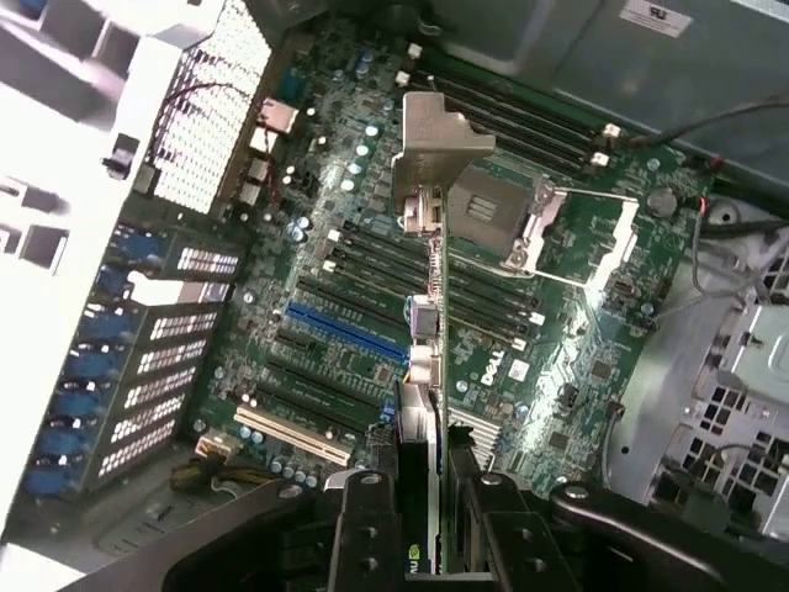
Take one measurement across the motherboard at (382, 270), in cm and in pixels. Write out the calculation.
Real span ≈ 30.2 cm
Endpoints: (228, 214), (635, 364)
Span in the image = √((635 - 228)² + (364 - 214)²) = 434 px
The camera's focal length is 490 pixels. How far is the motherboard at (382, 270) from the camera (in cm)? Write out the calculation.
Depth = focal length · real span / span in the image = 490 · 30.2 / 434 = 34.1 cm
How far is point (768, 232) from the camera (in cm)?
34.9
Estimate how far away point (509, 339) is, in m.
0.33
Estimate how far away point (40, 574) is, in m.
0.21
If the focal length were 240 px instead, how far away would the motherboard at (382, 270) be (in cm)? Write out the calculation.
Depth = focal length · real span / span in the image = 240 · 30.2 / 434 = 16.7 cm
